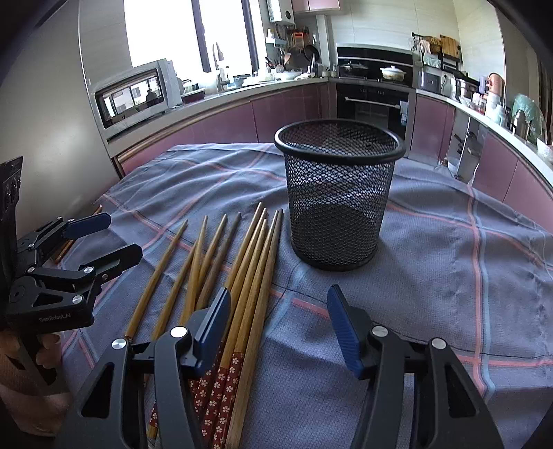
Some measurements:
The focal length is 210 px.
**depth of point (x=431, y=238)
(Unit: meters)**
about 0.170 m

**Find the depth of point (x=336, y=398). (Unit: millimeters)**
about 96 mm

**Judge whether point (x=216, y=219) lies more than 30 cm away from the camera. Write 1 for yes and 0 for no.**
0

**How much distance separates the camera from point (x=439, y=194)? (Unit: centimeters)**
about 20.6 cm

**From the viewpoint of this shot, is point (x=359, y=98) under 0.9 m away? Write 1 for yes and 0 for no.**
0

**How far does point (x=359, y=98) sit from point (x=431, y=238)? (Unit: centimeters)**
about 221.5 cm

